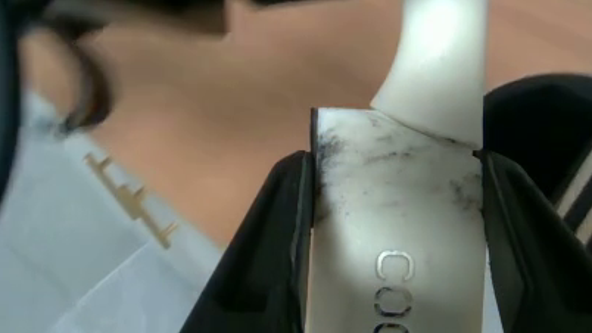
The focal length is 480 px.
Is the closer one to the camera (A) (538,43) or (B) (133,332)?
(A) (538,43)

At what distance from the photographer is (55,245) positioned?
1120mm

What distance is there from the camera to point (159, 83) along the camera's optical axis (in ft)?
2.021

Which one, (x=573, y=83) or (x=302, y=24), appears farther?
(x=302, y=24)

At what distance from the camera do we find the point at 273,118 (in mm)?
538

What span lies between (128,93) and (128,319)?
82.0 cm

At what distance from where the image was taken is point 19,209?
1.029m

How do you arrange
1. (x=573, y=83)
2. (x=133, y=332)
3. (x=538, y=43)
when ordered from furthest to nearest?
(x=133, y=332) → (x=538, y=43) → (x=573, y=83)

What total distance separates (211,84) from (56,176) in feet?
1.987

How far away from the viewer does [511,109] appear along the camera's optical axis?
24.3cm

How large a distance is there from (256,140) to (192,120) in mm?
88

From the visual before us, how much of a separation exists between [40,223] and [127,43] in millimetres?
569

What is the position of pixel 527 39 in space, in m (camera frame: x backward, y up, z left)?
(-0.552, 0.155, -0.281)

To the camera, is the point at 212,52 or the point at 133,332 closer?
the point at 212,52

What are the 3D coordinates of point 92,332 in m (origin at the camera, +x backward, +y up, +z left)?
(-1.243, -0.409, 0.494)

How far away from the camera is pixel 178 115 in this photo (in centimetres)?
56.9

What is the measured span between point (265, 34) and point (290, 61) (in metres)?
0.072

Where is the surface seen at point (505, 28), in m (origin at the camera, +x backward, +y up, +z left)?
(-0.571, 0.172, -0.261)

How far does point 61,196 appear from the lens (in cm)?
108.0

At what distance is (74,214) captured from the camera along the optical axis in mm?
1120

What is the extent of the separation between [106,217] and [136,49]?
2.043 feet

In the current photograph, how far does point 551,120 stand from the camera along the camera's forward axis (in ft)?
0.781

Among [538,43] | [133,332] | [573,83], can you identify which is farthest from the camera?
[133,332]
